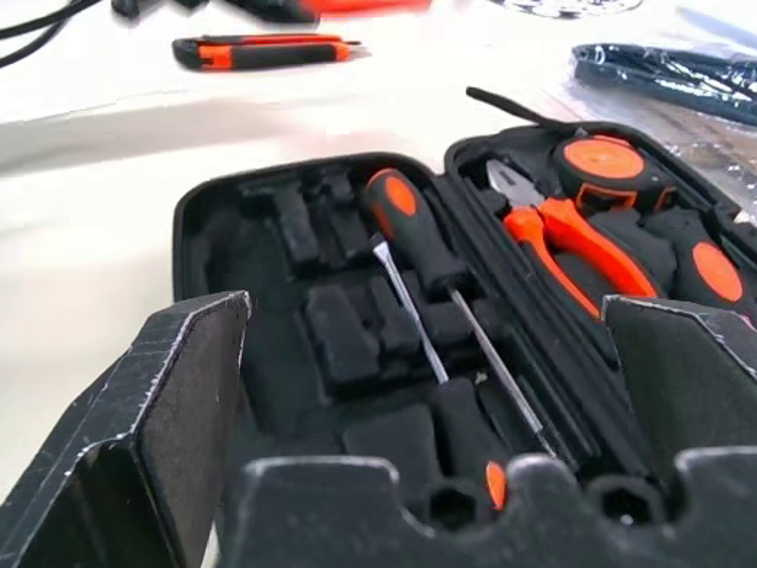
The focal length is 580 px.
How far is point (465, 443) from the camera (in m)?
0.221
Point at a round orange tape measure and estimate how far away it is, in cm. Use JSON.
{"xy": [604, 174], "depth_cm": 32.8}
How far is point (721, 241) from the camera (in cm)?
30.5
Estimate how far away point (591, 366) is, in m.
0.239
